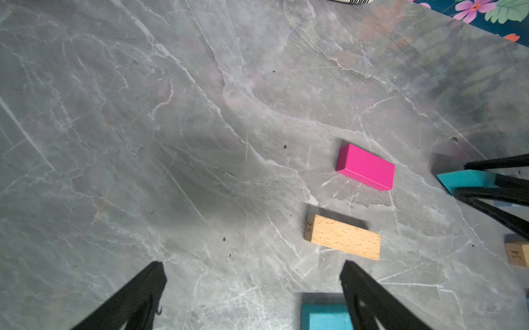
In the end effector's own frame, reaching the teal block located at (320, 316) takes a move of 5.5 cm to the right, 9.7 cm down and 2.6 cm forward.
The side-to-side move that centers the gripper on the magenta block located at (359, 165) is 10.7 cm to the right.
The distance separating the tan block located at (329, 233) from the fingertips is 10.6 cm.
Looking down the gripper's axis, the fingertips are behind the magenta block located at (359, 165) by 11.2 cm.
